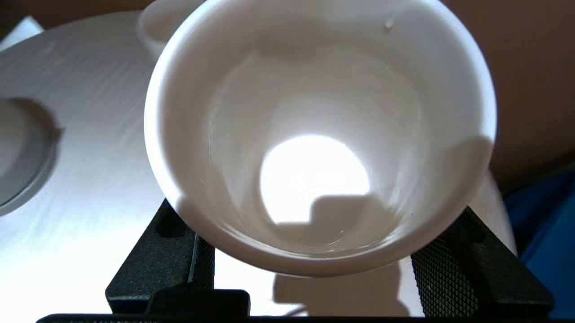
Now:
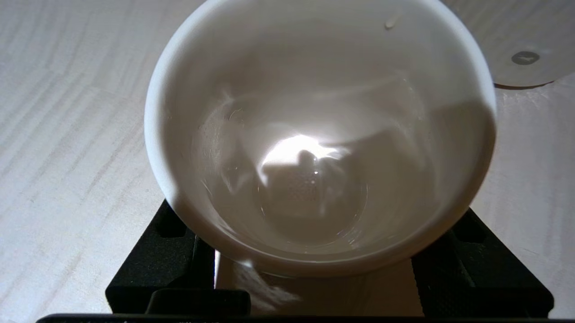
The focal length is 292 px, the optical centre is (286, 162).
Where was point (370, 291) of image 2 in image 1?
out of view
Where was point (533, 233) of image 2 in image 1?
out of view
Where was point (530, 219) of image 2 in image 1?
out of view
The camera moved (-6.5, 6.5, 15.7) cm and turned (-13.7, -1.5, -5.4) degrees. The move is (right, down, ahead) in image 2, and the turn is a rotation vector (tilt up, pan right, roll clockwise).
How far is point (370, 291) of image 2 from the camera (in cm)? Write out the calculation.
Match in image 1: out of view, so can't triangulate
Depth by eye ≈ 14.6 cm
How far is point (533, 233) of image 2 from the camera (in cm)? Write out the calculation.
Match in image 1: out of view, so can't triangulate
Depth by eye ≈ 14.7 cm
